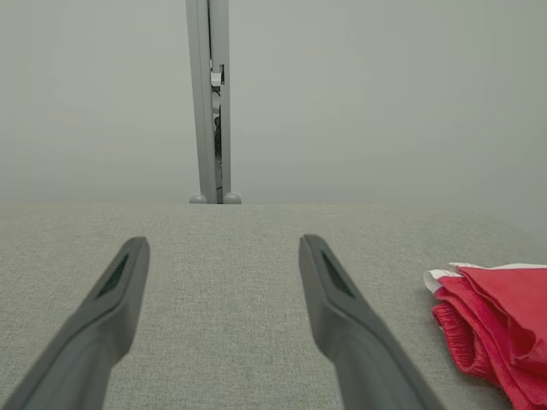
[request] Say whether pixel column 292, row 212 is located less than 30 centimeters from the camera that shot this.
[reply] No.
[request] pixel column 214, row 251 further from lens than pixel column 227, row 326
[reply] Yes.
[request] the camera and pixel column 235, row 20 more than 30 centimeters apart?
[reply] Yes.
